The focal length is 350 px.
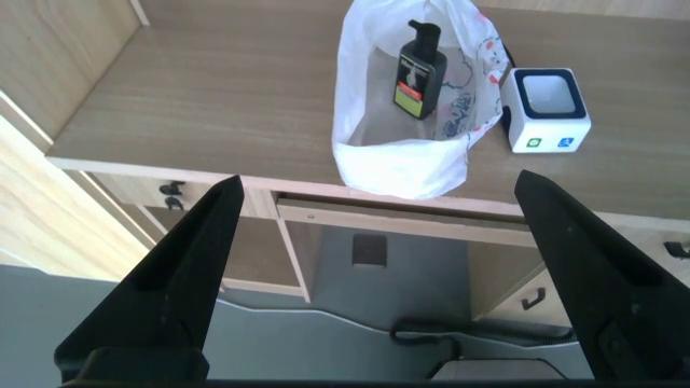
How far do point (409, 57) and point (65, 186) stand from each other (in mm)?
595

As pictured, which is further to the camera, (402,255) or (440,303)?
(402,255)

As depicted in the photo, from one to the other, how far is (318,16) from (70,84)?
17.32 inches

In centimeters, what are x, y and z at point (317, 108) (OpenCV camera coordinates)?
(-3.8, -14.4, 55.9)

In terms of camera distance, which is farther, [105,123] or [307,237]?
[307,237]

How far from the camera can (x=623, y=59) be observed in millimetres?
627

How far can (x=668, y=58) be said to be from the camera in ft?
2.066

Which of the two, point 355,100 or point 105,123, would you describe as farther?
point 105,123

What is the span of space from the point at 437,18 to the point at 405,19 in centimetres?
4.9

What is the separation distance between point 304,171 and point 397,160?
0.148m

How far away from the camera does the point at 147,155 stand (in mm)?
505

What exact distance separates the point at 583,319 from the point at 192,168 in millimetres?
487

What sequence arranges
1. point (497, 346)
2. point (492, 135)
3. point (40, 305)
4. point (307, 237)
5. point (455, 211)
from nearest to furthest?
point (492, 135), point (455, 211), point (307, 237), point (497, 346), point (40, 305)

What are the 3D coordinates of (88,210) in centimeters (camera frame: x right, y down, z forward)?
(-47.6, 1.9, 67.0)

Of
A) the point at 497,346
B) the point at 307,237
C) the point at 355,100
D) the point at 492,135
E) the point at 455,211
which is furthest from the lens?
the point at 497,346

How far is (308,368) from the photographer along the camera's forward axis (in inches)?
39.78

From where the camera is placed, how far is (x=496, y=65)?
0.504 metres

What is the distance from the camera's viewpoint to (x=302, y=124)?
540mm

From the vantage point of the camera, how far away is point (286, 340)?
3.447 ft

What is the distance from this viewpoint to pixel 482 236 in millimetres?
584

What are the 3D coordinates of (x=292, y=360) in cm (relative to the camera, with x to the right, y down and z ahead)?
(-14.1, 45.7, 102.1)

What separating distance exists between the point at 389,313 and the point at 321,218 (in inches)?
23.92

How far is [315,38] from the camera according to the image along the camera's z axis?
25.97 inches
